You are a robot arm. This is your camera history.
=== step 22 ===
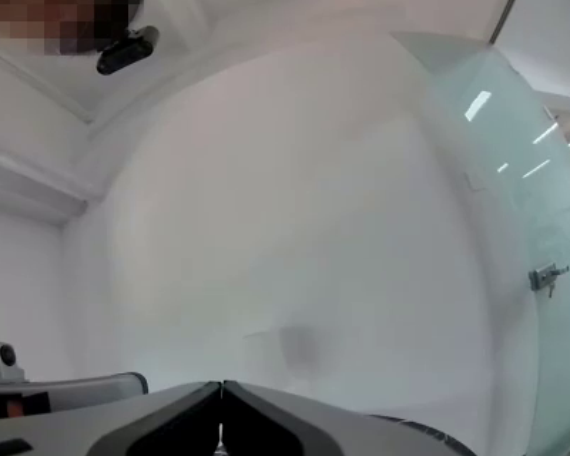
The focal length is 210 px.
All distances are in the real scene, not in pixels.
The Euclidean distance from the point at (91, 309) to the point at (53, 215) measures 30.6 inches.
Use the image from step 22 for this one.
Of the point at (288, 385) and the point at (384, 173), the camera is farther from the point at (384, 173).
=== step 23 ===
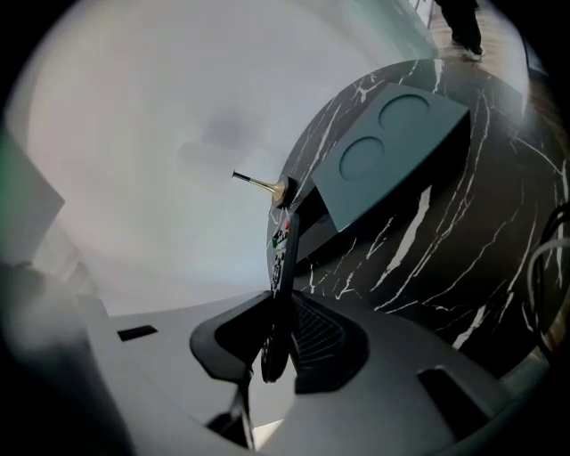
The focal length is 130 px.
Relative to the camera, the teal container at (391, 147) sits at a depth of 5.3 inches.
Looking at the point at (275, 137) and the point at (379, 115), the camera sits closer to the point at (379, 115).
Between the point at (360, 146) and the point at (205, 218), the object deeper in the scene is the point at (205, 218).
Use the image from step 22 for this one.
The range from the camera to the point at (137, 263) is 36.3 inches.
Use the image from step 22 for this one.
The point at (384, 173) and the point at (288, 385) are 36.9 inches apart.
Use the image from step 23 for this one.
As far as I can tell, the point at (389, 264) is 6.7 inches from the camera.
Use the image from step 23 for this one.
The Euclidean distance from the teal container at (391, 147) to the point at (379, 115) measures 2.9 inches.
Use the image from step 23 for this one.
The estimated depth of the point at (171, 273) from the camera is 28.5 inches.
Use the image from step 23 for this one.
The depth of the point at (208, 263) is 30.3 inches.
